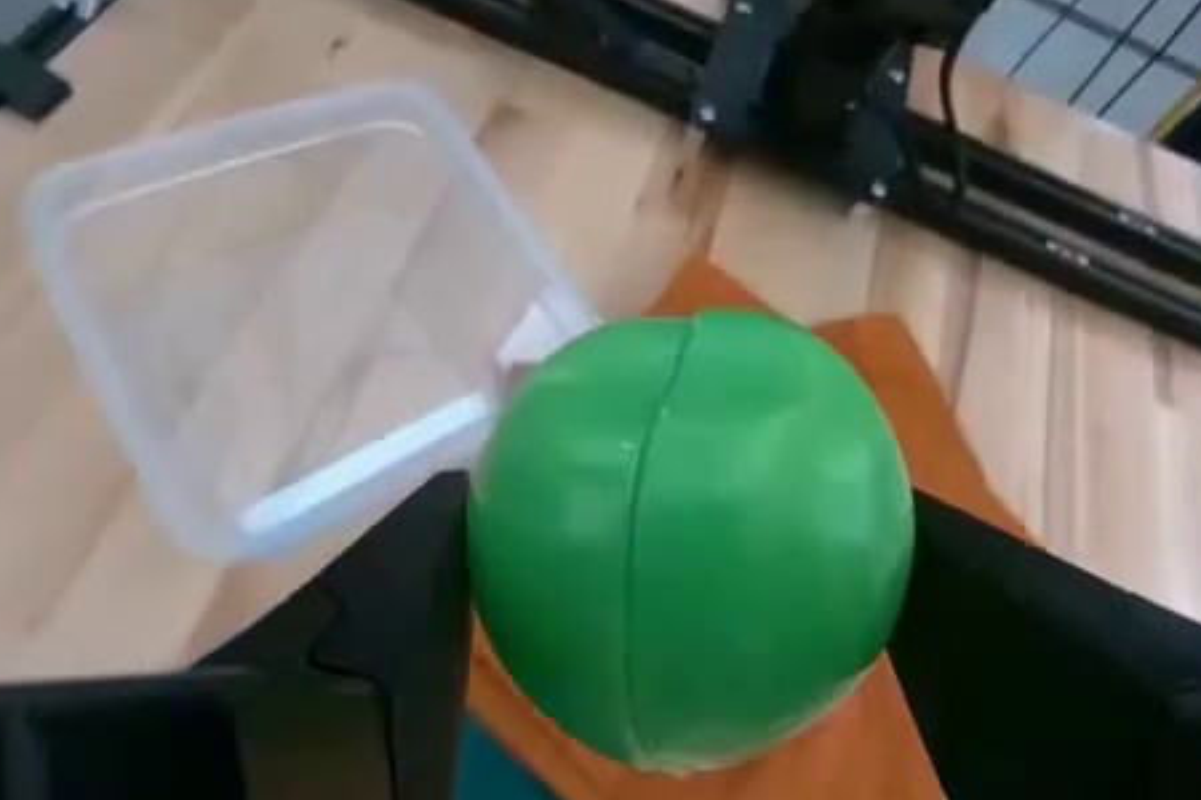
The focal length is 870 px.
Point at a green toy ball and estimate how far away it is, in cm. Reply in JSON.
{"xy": [689, 508], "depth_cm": 7.8}
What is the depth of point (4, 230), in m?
0.366
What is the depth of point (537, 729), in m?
0.321
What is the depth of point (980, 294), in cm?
50.7
